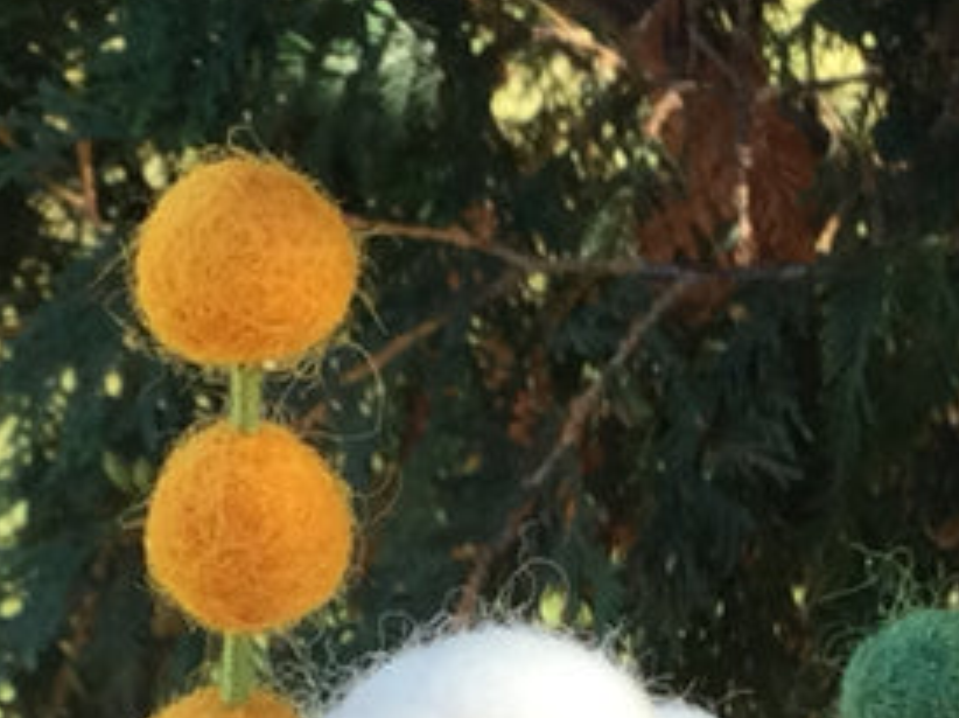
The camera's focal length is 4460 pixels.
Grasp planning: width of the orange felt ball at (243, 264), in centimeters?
2.2
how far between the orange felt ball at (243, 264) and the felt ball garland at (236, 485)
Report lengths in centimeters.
2.1
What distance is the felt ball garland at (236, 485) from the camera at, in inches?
17.3
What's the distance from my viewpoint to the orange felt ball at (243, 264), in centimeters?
43.5
